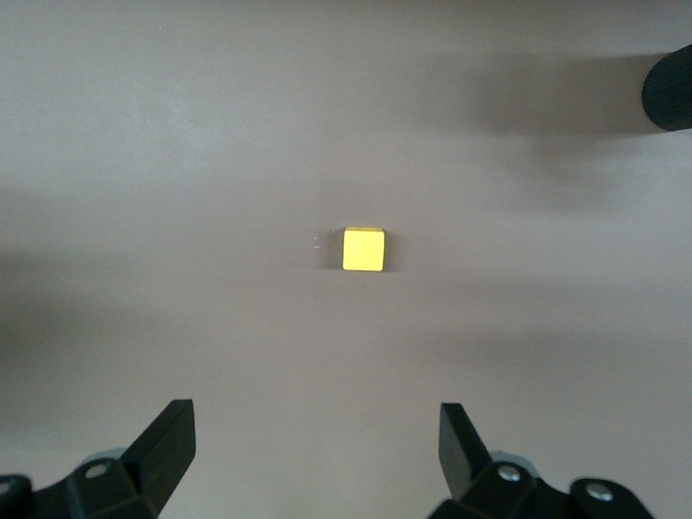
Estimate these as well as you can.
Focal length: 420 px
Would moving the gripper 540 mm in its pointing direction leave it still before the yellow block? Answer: no
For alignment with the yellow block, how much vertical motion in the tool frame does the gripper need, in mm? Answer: up 42 mm
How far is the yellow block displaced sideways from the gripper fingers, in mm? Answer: right 32 mm
